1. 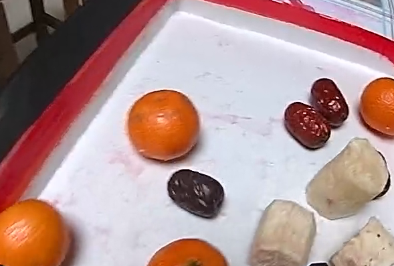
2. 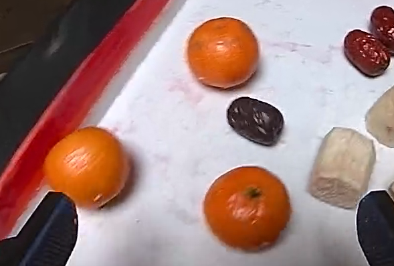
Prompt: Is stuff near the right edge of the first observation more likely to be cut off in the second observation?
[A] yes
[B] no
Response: [A]

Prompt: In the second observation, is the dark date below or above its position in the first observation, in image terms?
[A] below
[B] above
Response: [B]

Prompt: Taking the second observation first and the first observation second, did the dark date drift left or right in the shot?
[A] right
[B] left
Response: [B]

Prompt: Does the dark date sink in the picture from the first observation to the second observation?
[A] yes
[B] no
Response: [B]

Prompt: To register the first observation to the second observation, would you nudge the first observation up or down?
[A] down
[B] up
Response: [B]

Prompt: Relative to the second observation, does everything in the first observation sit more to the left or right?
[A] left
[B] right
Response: [A]

